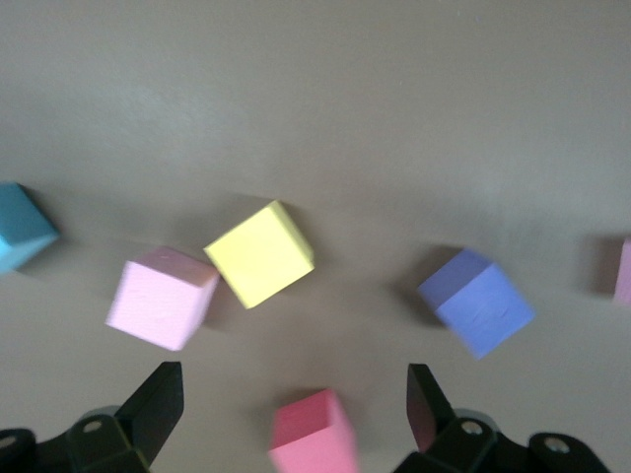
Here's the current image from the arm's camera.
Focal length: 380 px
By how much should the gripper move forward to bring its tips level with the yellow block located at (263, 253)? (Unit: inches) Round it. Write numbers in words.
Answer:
five inches
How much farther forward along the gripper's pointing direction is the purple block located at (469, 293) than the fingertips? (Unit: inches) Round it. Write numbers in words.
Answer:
six inches
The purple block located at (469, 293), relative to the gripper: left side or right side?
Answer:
right
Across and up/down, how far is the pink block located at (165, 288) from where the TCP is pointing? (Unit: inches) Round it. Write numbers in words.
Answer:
left by four inches, up by zero inches
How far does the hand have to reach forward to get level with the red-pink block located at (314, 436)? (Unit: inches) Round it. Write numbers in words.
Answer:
six inches
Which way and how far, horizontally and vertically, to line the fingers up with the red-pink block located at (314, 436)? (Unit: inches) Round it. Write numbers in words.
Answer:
right by zero inches, down by five inches
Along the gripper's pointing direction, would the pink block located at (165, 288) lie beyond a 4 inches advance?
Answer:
yes
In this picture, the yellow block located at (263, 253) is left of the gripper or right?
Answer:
left
